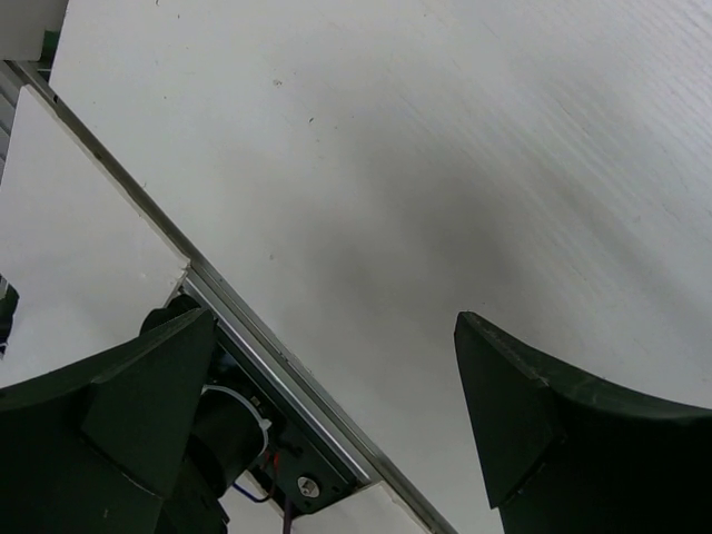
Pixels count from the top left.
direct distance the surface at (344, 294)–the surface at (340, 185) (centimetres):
7
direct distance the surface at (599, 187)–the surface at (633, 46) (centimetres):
5
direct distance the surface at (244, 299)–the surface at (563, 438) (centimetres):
26
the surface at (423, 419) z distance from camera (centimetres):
28
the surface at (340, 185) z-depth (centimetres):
24
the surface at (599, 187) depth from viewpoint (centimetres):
19
